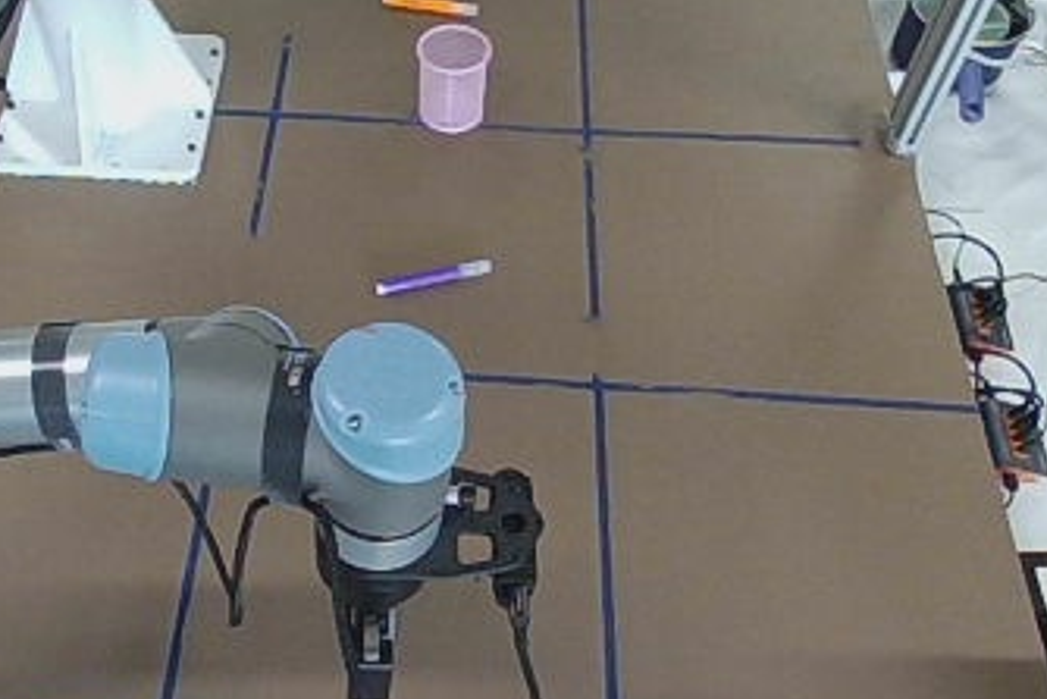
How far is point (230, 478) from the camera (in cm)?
58.8
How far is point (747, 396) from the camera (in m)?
1.231
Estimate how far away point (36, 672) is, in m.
1.055
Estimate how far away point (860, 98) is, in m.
1.503
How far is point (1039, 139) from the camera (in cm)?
161.5
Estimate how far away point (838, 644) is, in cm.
107.2
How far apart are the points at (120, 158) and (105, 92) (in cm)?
7.9
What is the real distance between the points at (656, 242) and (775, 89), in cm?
33.3
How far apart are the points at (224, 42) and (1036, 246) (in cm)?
109.5
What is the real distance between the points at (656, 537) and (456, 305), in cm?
34.9
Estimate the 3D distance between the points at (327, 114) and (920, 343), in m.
0.759
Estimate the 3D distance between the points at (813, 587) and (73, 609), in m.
0.702
